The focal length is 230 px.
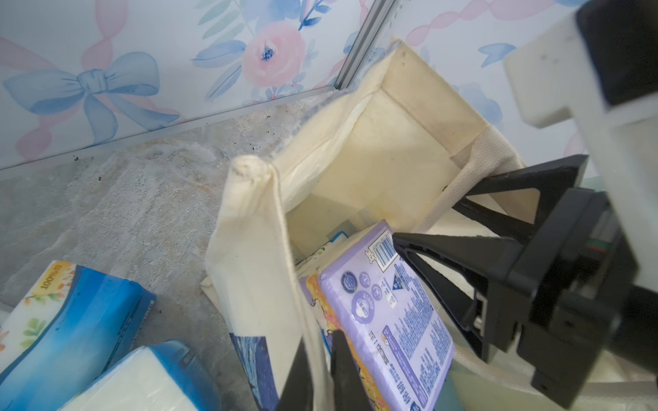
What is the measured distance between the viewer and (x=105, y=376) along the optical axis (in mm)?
153

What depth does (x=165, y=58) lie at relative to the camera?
308 mm

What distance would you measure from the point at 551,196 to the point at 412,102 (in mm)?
101

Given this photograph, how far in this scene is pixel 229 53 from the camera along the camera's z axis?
36.1 cm

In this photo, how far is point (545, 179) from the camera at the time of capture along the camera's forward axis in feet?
0.446

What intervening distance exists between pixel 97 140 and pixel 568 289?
0.496 m

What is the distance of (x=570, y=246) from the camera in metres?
0.090

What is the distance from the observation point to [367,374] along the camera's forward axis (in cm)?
16.9

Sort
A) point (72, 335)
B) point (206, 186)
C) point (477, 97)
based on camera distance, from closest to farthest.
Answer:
1. point (72, 335)
2. point (206, 186)
3. point (477, 97)

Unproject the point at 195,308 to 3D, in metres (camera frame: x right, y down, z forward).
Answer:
(-0.164, 0.118, 0.292)

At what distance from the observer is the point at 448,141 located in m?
0.172

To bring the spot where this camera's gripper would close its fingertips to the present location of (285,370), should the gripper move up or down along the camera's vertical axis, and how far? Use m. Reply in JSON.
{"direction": "down", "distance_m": 0.020}

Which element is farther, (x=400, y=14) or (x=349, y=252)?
(x=400, y=14)

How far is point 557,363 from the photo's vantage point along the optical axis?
9.4cm

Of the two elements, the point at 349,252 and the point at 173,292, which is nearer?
the point at 349,252

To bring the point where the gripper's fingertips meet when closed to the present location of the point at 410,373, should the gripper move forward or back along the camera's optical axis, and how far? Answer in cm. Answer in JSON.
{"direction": "forward", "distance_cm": 8.5}

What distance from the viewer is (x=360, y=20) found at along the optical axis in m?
0.493

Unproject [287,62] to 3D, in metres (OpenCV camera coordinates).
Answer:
(-0.072, -0.270, 0.454)

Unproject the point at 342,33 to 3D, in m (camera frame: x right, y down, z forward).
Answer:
(0.040, -0.352, 0.490)

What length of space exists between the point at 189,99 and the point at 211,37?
0.330ft

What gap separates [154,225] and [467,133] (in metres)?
0.369

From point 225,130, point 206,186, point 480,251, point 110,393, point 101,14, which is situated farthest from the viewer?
point 225,130

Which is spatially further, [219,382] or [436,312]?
[219,382]

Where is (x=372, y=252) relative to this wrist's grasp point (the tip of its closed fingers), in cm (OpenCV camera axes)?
(4.3, -1.4, 10.9)

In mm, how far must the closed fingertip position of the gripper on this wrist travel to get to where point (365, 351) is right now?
93

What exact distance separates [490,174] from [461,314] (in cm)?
9.4

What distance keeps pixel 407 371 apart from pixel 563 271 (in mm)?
136
